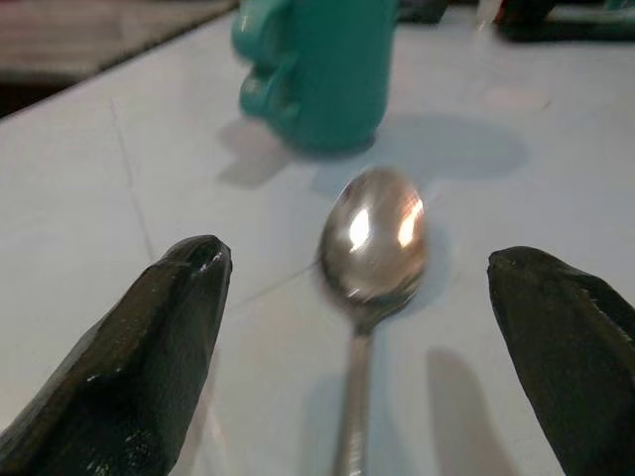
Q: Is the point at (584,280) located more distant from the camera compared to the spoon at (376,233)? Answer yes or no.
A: No.
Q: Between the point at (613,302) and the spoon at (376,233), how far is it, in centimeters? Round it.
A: Roughly 8 cm.
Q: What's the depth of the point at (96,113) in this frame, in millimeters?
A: Roughly 310 mm.
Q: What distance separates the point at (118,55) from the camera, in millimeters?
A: Roughly 447 mm.
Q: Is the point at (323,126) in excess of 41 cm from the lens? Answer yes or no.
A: No.
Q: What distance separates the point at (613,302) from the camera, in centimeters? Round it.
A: Roughly 7 cm.
